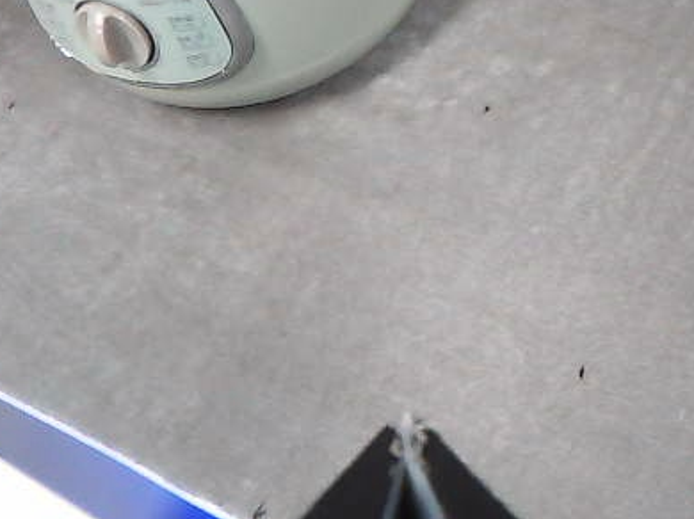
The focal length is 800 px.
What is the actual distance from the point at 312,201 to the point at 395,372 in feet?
0.37

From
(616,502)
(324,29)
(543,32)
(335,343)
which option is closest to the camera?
(616,502)

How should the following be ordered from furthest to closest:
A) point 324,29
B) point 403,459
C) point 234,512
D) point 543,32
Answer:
point 543,32 > point 324,29 > point 234,512 > point 403,459

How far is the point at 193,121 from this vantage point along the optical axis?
48.6 cm

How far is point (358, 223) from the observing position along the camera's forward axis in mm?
427

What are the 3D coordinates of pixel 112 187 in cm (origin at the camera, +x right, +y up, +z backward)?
(-13.3, 4.1, -47.4)

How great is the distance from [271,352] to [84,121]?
20.4cm

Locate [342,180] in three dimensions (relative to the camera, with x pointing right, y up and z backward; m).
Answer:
(-0.002, 0.043, -0.443)

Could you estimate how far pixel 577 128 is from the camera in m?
0.42

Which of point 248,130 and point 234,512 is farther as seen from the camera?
point 248,130

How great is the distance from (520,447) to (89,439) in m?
0.21

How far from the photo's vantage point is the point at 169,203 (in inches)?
18.13

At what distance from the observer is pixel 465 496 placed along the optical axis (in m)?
0.10

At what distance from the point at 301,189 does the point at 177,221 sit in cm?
7.1

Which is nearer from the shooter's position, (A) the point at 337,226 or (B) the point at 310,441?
(B) the point at 310,441

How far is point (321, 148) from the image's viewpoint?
1.499 feet

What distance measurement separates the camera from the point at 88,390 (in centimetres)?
41.4

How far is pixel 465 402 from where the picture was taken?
36.7 centimetres

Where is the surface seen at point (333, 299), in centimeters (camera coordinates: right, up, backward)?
(-0.7, -2.0, -40.8)

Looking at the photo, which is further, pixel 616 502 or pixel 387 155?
pixel 387 155

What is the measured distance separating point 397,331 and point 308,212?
89 millimetres

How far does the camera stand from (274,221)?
1.441 feet

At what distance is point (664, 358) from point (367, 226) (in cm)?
16.4
